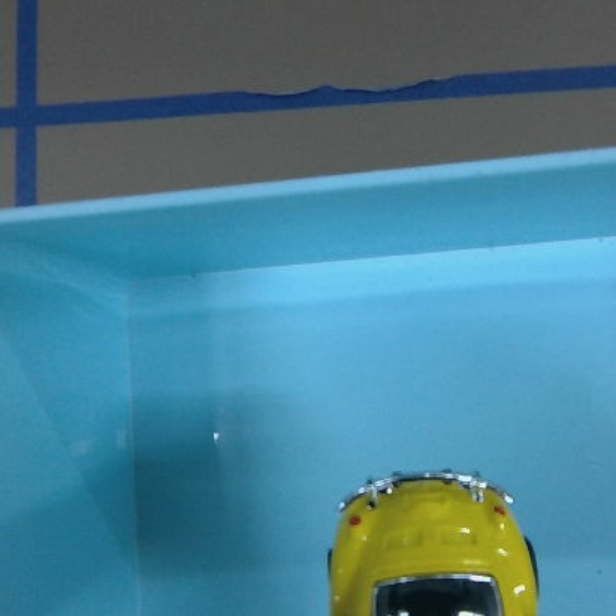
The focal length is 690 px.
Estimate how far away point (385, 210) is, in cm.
22.2
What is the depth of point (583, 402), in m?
0.284
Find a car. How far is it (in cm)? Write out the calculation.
Location: (432, 568)
Opposite edges: (328, 563), (536, 563)
Span in pixels = 536 − 328 = 208 px
True span ≈ 4.5 cm
Distance from the camera = focal length × true span ÷ span in pixels = 690 × 4.5 ÷ 208 = 14.9 cm
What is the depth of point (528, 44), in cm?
30.2
